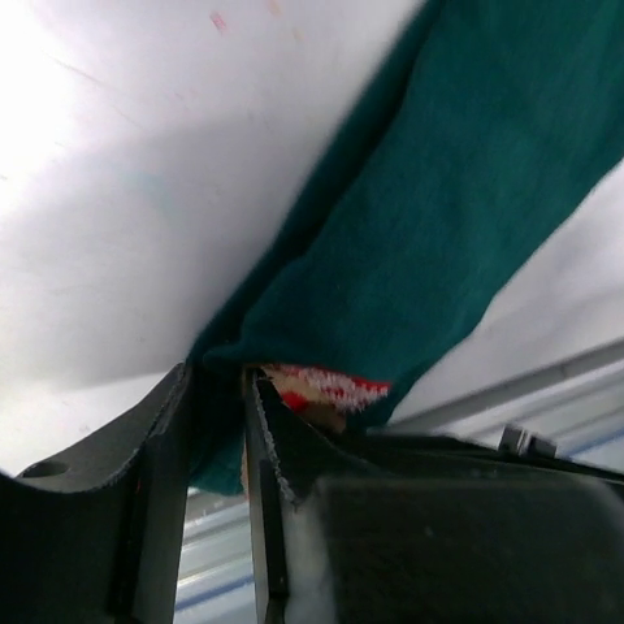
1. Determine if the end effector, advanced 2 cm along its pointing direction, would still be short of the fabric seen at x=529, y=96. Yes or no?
yes
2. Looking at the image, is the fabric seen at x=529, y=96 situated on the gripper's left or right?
right
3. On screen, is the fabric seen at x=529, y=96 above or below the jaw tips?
above
